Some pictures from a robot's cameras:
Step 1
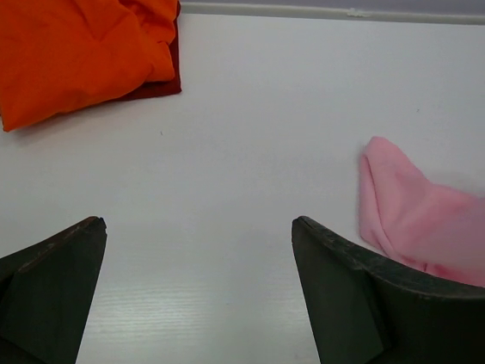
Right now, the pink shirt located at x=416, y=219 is 34.8 cm from the gripper tips.
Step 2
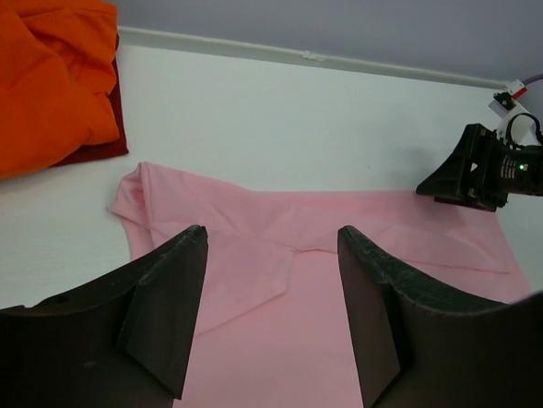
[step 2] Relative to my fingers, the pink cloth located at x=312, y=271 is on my right.
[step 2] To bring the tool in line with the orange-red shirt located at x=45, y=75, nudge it left.
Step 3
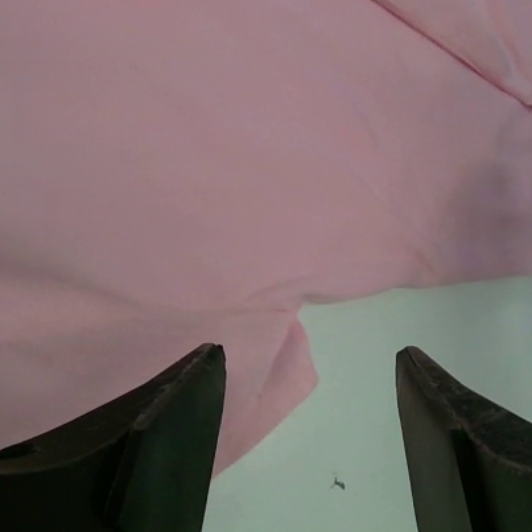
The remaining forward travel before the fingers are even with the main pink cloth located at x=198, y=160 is 14.6 cm.
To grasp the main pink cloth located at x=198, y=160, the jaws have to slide left.
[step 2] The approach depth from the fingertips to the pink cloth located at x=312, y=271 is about 12.2 cm.
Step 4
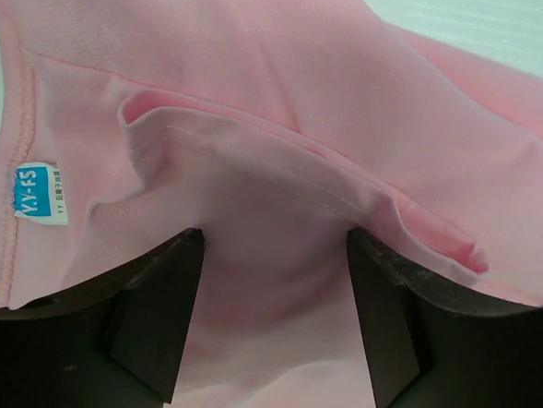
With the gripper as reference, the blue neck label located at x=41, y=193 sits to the left.
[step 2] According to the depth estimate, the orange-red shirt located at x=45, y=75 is 37.3 cm from the camera.
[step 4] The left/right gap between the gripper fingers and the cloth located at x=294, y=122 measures 0.9 cm to the right.
